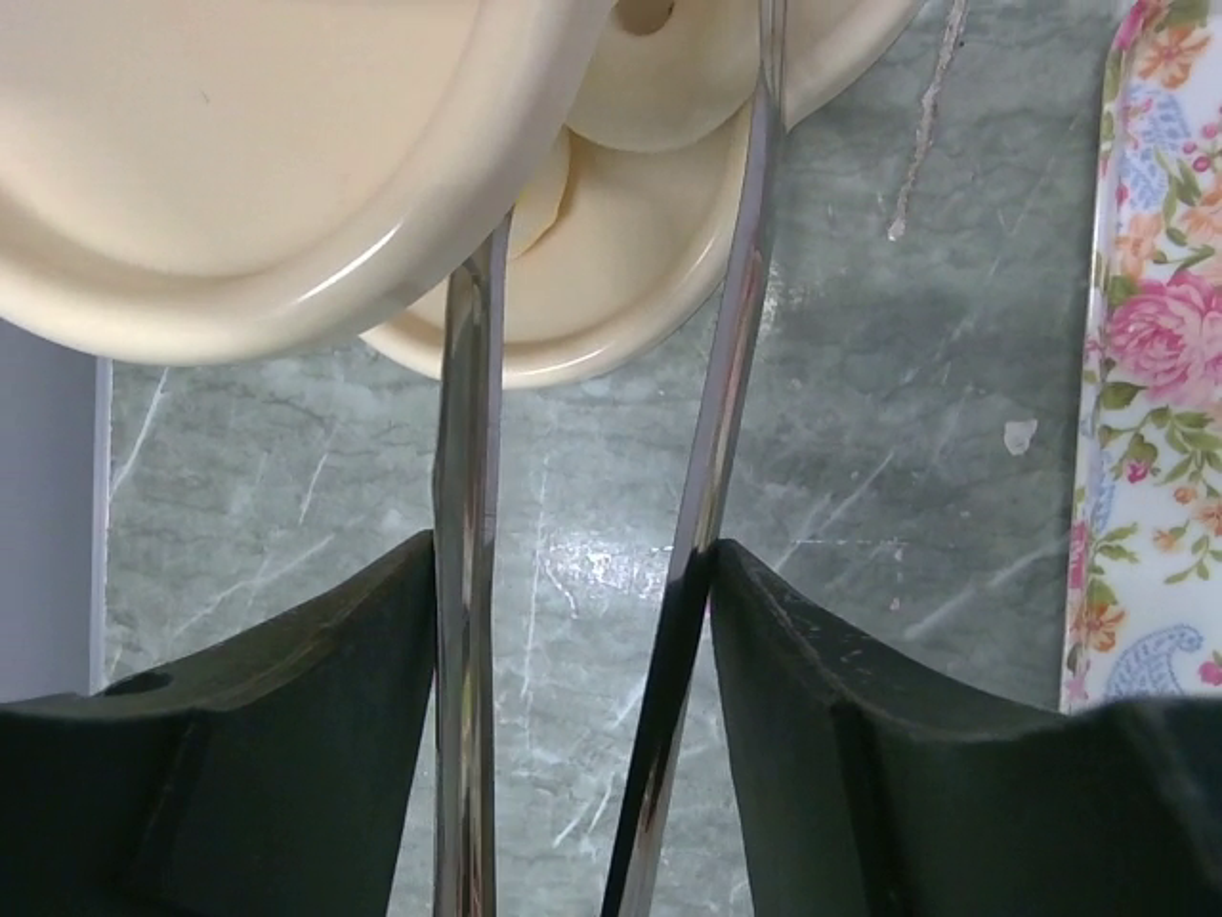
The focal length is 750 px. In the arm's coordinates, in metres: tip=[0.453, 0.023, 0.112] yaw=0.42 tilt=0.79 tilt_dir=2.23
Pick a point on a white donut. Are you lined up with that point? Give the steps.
White donut: pixel (663, 86)
Going straight down, the gripper lands at: (665, 484)
Gap right in the picture ≈ 0.007 m
Gap up in the picture ≈ 0.105 m
Picture right, in the arm's axes = (cos(yaw), sin(yaw)) = (cos(0.42), sin(0.42)) = (0.913, 0.408)
Picture up, in the arm's axes = (-sin(yaw), cos(yaw)) = (-0.408, 0.913)
Move = gap right × picture right + gap up × picture up = 0.007 × (0.913, 0.408) + 0.105 × (-0.408, 0.913) = (-0.036, 0.099) m
New position = tip + move = (0.453, 0.023) + (-0.036, 0.099) = (0.417, 0.122) m
Distance to move = √((-0.036)² + 0.099²) = 0.105 m
Lined up (within 0.02 m)? 0.105 ≥ 0.02, so no
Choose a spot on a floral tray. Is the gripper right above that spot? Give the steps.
Floral tray: pixel (1142, 610)
Going straight down, the gripper lands at: (665, 484)
Gap right in the picture ≈ 0.138 m
Gap up in the picture ≈ -0.029 m
Picture right, in the arm's axes = (cos(yaw), sin(yaw)) = (cos(0.42), sin(0.42)) = (0.913, 0.408)
Picture up, in the arm's axes = (-sin(yaw), cos(yaw)) = (-0.408, 0.913)
Move = gap right × picture right + gap up × picture up = 0.138 × (0.913, 0.408) + (-0.029) × (-0.408, 0.913) = (0.138, 0.030) m
New position = tip + move = (0.453, 0.023) + (0.138, 0.030) = (0.591, 0.053) m
Distance to move = √(0.138² + 0.030²) = 0.141 m
Lined up (within 0.02 m)? 0.141 ≥ 0.02, so no
